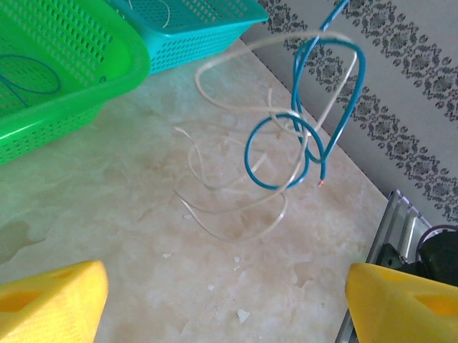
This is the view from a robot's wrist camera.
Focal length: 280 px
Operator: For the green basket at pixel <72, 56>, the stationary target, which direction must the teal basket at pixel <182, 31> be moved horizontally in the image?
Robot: left
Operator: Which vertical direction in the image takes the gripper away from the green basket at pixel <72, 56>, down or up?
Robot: down
